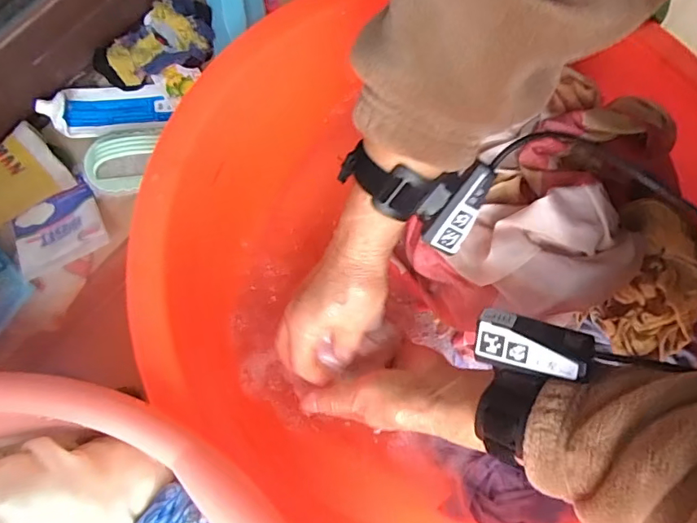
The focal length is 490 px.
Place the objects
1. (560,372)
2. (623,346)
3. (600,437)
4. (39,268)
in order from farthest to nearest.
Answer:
(39,268) > (623,346) > (560,372) > (600,437)

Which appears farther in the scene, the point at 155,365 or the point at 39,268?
the point at 39,268

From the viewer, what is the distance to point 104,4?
46.0 centimetres

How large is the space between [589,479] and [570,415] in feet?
0.11

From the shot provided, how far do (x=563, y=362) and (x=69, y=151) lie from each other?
0.48 metres

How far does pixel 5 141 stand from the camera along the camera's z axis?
17.73 inches

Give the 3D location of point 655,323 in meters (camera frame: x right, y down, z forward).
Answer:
(0.242, 0.049, 0.383)

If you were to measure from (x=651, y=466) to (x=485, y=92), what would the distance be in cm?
20.4

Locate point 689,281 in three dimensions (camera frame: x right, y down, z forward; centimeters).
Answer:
(25.6, 1.5, 36.6)

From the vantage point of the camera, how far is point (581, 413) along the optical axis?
27.5cm

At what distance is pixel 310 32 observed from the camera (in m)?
0.43

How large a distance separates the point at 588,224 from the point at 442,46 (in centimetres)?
18.3

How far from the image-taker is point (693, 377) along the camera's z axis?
0.849 feet

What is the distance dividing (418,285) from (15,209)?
38.4cm

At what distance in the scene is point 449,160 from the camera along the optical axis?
30.8cm

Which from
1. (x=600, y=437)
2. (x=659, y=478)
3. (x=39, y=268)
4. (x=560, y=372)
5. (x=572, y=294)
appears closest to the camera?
(x=659, y=478)

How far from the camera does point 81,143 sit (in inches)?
18.85

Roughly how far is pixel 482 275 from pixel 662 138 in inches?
7.37

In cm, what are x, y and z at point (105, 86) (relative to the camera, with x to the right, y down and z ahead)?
(-24.4, -17.6, 48.9)

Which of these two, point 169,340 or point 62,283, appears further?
point 62,283

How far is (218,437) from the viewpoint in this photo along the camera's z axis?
355 millimetres

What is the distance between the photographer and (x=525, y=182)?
1.305 feet
